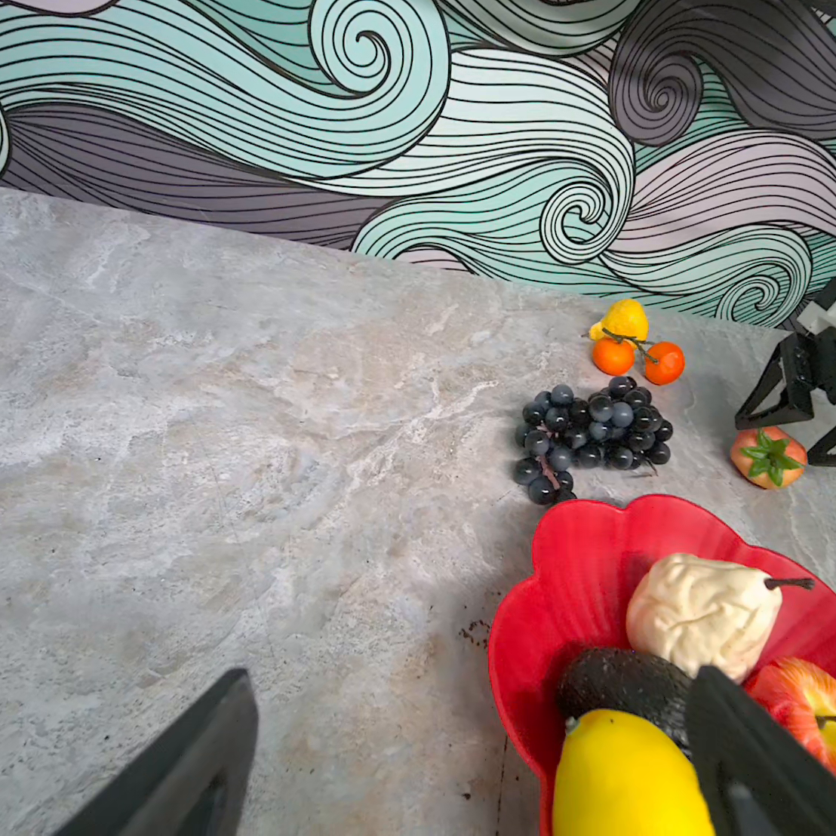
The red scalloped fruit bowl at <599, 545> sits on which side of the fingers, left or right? For the red scalloped fruit bowl at <599, 545>, it's right.
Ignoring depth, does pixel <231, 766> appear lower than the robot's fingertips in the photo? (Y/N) Y.
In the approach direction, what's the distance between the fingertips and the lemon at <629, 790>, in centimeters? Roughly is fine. 4 centimeters more.
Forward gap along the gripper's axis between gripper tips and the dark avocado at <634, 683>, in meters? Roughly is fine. It's 0.10 meters.
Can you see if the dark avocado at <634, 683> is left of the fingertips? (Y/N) N.
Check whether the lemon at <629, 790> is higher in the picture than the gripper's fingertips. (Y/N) N.
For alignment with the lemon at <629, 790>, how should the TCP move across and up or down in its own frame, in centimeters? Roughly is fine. To line the gripper up with the lemon at <629, 790> in its own frame, it should move 6 centimeters to the right and 11 centimeters down.
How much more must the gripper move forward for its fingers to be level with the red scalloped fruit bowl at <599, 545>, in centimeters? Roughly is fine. It's 18 centimeters.
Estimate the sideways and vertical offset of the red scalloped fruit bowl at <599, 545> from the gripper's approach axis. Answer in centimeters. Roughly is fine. To center the red scalloped fruit bowl at <599, 545> on the tool axis, the gripper moves 8 centimeters to the right and 14 centimeters down.
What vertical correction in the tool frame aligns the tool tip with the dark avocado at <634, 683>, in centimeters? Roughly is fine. For the arm to point straight at the dark avocado at <634, 683>, its up/down shift in the end effector's frame is 14 centimeters down.
